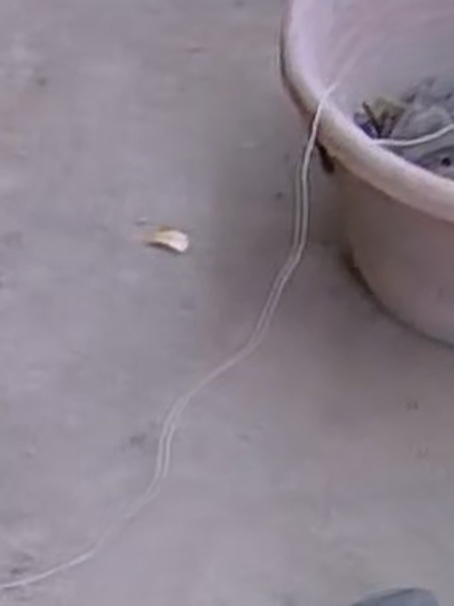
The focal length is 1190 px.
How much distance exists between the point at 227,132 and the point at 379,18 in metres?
0.134

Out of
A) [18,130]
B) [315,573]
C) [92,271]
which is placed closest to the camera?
[315,573]

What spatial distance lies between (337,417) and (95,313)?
156 millimetres

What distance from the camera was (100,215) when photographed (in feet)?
2.463

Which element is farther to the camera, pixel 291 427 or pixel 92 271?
pixel 92 271

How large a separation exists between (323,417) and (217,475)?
6.9 cm

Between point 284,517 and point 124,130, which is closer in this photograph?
point 284,517

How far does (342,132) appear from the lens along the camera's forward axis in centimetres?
57.0

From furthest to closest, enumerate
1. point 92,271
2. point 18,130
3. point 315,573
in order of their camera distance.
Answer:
point 18,130
point 92,271
point 315,573

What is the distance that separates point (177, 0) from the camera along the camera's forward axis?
2.953ft

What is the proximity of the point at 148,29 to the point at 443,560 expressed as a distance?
18.05 inches

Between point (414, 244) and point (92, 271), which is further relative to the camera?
point (92, 271)

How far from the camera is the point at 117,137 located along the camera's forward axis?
2.638 ft

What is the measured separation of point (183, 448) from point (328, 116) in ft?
0.625

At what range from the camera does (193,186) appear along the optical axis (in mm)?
771

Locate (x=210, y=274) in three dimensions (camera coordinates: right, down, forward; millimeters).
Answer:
(-9, -16, 712)

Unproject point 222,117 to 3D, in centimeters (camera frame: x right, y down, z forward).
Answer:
(-0.3, -12.3, 81.3)

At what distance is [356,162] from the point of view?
22.52 inches

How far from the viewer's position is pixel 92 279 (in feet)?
2.348

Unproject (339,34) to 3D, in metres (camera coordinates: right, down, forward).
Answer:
(0.064, -0.150, 0.686)

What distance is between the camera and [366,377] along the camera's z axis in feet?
2.191

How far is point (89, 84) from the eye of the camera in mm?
834

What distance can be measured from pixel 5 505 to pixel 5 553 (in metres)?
0.027
